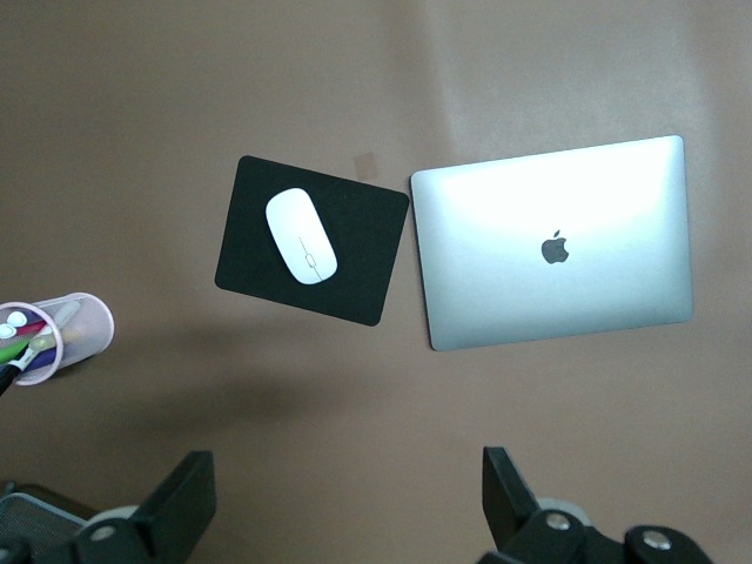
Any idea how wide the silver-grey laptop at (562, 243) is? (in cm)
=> 21.0
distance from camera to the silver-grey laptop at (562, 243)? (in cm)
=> 51.7
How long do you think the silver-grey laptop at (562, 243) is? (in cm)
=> 30.0
